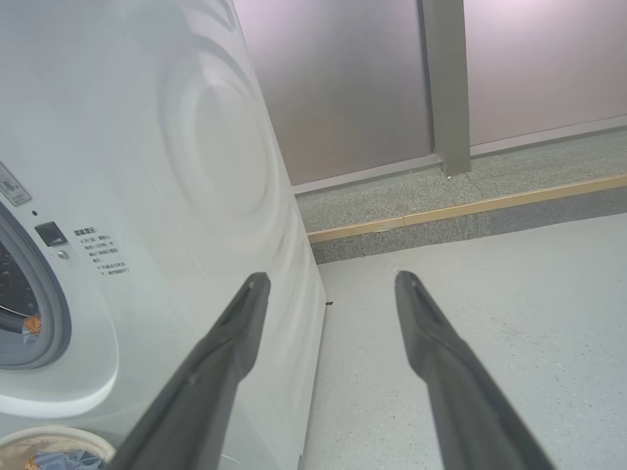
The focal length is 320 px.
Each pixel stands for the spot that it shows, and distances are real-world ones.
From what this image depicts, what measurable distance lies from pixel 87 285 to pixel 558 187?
40.46 inches

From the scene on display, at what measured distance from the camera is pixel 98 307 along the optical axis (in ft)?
1.127

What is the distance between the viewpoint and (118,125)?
0.882 ft

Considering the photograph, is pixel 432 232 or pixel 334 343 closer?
pixel 334 343

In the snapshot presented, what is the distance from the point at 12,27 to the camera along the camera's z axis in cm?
20.2

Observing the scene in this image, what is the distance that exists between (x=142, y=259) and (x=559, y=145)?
127.1 cm

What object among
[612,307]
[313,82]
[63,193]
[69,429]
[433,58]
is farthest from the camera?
[313,82]

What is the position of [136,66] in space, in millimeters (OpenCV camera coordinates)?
(-161, -153, 294)

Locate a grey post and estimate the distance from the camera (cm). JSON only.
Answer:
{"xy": [445, 85], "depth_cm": 94.7}

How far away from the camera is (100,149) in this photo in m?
0.249

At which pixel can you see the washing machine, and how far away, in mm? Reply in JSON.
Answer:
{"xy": [177, 162], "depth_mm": 337}

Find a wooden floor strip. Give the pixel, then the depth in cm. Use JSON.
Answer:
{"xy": [504, 202], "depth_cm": 86.1}

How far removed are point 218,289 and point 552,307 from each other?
65.8 cm

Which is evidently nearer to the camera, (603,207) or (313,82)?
(603,207)

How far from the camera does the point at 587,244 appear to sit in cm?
75.4

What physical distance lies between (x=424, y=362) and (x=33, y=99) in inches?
11.45

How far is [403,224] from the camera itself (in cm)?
93.8

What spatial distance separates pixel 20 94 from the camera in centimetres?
22.2

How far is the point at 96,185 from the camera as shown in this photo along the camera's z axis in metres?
0.251

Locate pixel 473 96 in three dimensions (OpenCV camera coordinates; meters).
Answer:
(0.533, -0.464, 1.036)
